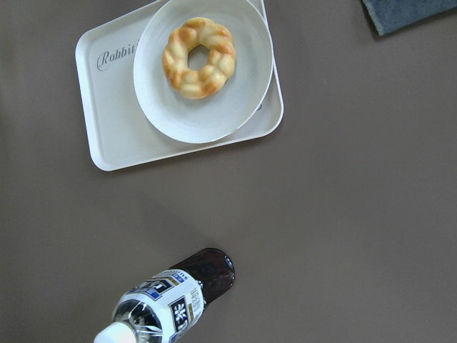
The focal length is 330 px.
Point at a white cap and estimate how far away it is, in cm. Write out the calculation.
Location: (118, 332)
Endpoints: (100, 332), (133, 332)
Size in pixels = 133 − 100 = 33 px
True size ≈ 2.6 cm
Depth = focal length × true size / size in pixels = 330 × 2.6 / 33 = 26.0 cm
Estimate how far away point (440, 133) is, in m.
0.355
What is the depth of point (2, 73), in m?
0.601
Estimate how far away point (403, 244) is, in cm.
36.9
